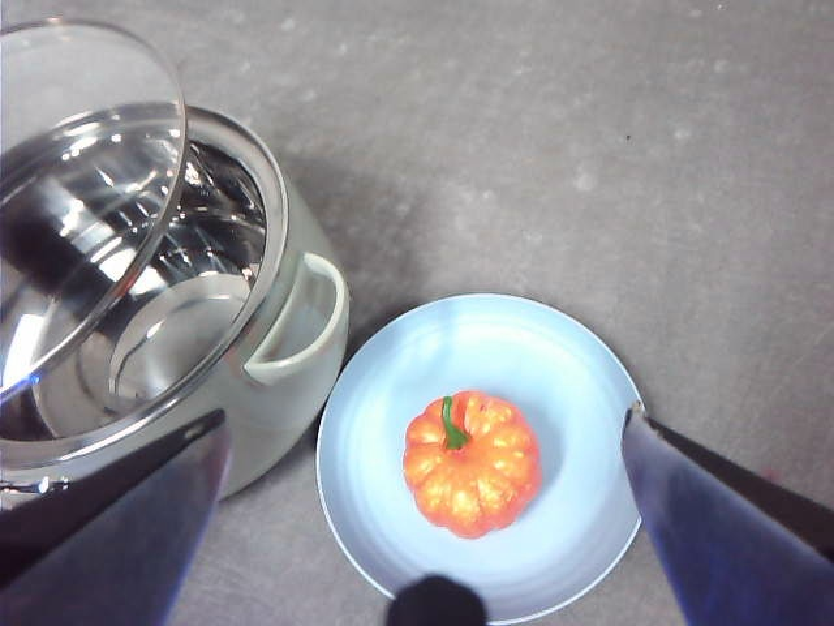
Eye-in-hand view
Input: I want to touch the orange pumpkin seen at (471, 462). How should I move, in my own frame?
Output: 0.9 inches to the right, 4.6 inches down, 5.8 inches forward
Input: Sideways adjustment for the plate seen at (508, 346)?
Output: 2.2 inches to the right
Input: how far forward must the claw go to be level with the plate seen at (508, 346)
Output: 9.7 inches
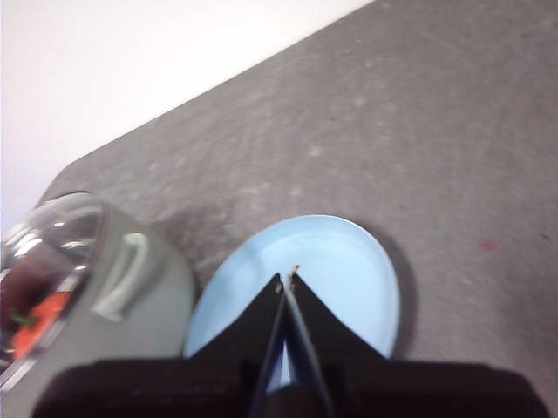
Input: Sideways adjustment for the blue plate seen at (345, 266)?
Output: 2.1 inches to the right
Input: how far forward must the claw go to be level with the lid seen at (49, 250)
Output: 10.9 inches
